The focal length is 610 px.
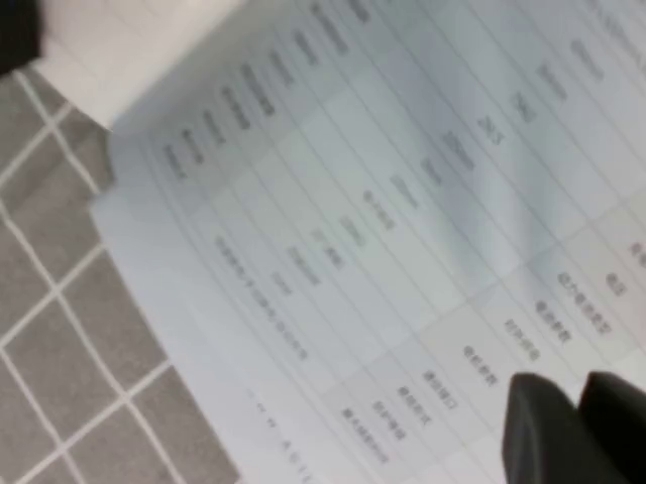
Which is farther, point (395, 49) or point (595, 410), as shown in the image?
point (395, 49)

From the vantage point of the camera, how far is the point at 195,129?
0.601ft

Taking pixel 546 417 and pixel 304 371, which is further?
pixel 304 371

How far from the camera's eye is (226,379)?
195mm

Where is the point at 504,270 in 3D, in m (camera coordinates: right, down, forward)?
(0.047, 0.004, 0.157)

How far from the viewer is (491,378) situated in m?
0.162

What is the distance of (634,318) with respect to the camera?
0.149 metres

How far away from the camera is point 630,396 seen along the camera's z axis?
10.4 cm

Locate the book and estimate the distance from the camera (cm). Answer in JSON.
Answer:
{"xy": [404, 203], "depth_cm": 16.2}

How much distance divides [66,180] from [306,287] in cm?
10.9

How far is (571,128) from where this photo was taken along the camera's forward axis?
0.485 ft

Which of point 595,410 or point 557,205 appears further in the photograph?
point 557,205

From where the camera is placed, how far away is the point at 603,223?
0.487 feet

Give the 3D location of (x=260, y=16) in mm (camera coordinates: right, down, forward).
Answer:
(-17, -67, 173)

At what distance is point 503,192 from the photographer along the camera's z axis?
15.4 cm

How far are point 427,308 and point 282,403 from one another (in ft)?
0.184

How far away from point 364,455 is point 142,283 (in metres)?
0.088

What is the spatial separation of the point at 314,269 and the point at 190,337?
51 mm
